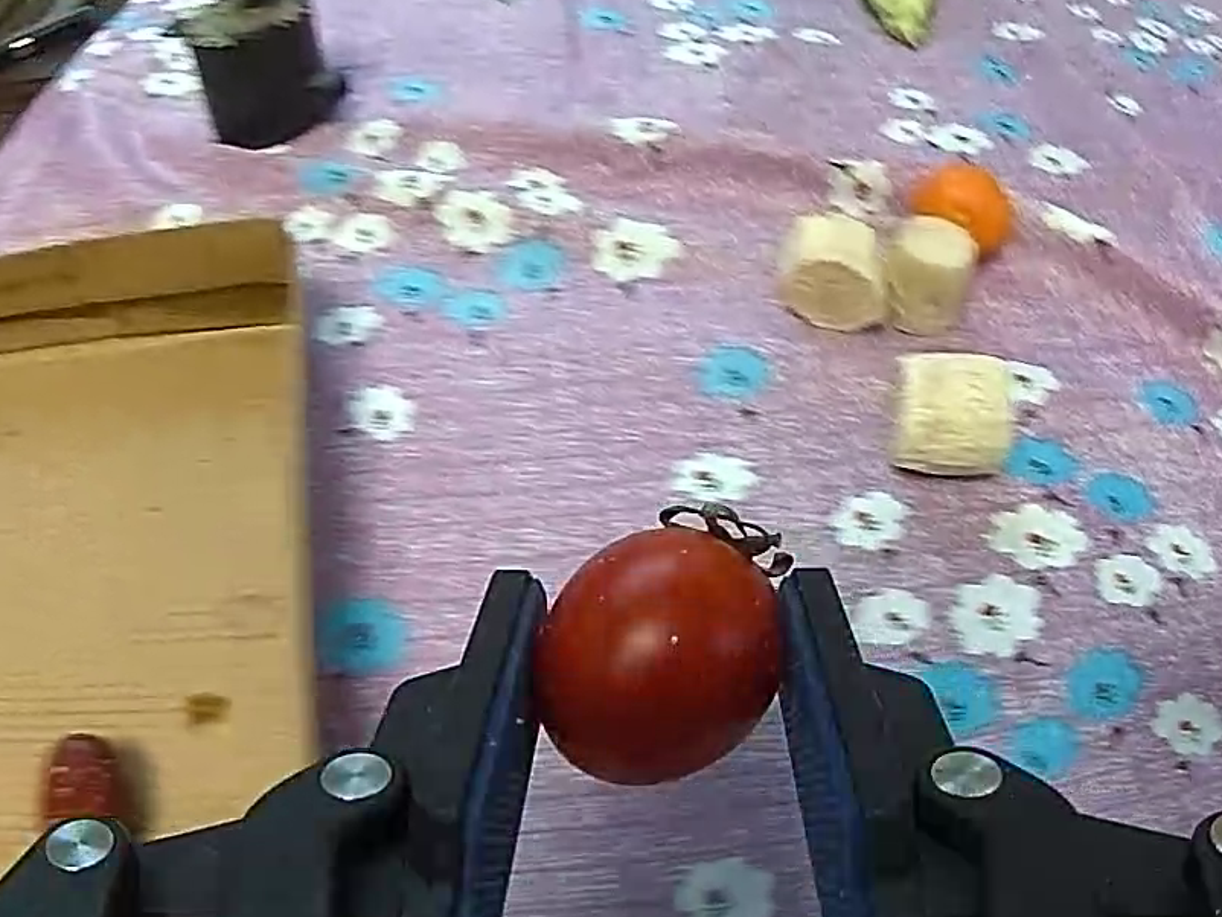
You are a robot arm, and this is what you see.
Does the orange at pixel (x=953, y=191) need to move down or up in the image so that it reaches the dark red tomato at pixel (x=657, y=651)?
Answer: Down
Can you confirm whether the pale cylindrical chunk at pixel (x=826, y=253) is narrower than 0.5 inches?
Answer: No
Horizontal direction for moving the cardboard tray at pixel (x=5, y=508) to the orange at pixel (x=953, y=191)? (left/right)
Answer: Right
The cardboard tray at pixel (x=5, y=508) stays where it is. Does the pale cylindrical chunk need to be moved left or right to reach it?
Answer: Left
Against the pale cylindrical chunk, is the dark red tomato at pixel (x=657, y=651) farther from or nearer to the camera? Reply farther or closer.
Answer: Closer
